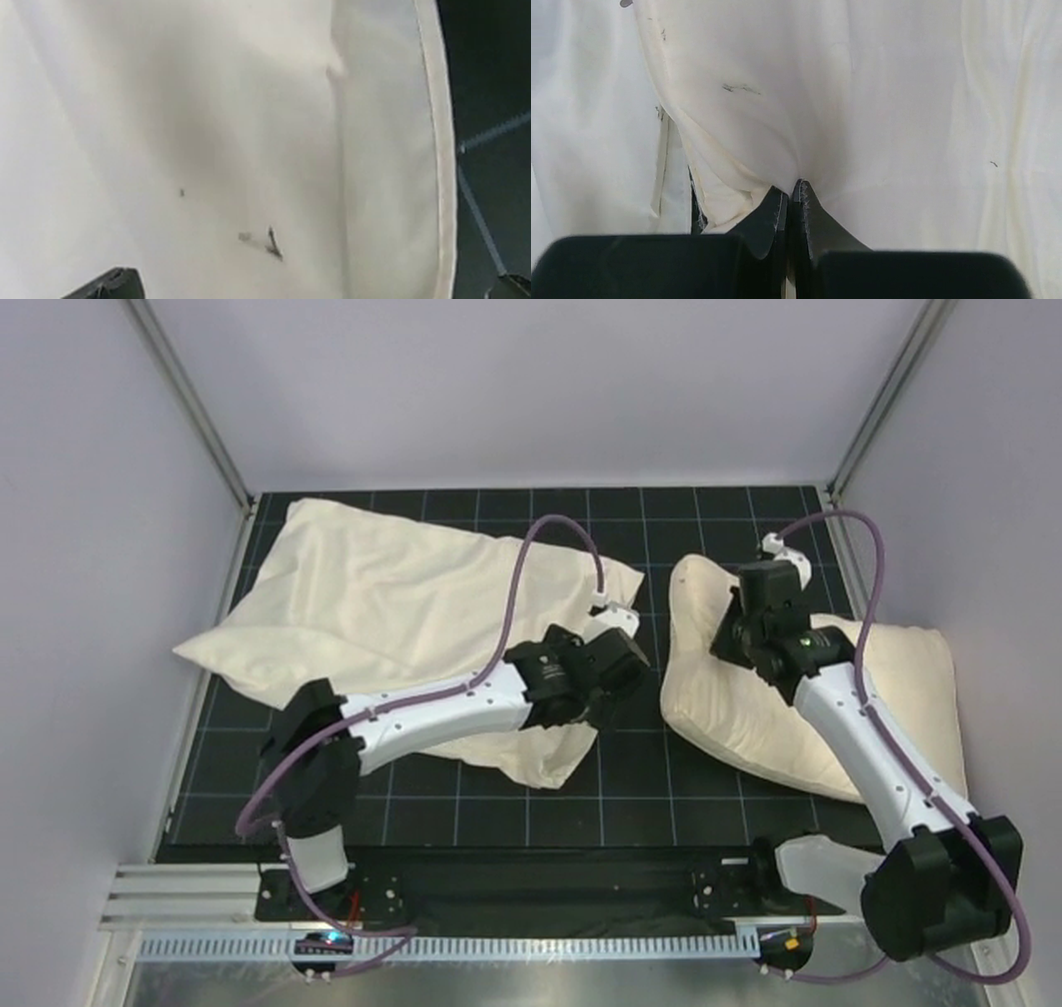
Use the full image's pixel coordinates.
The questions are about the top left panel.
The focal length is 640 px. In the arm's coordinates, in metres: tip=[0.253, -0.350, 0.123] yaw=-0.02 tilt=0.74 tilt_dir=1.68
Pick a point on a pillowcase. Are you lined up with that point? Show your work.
Pillowcase: pixel (297, 189)
Going straight down, the gripper lands at: (344, 228)
Offset right in the picture ≈ -0.016 m
Offset up in the picture ≈ 0.014 m
Picture right, in the arm's axes = (cos(yaw), sin(yaw)) = (cos(-0.02), sin(-0.02)) = (1.000, -0.020)
Picture up, in the arm's axes = (-sin(yaw), cos(yaw)) = (0.020, 1.000)
Move = offset right × picture right + offset up × picture up = -0.016 × (1.000, -0.020) + 0.014 × (0.020, 1.000) = (-0.016, 0.014) m
Goal = tip + move = (0.253, -0.350) + (-0.016, 0.014) = (0.237, -0.336) m
Distance to move = √((-0.016)² + 0.014²) = 0.021 m
Lined up (within 0.02 m)? 0.021 ≥ 0.02, so no
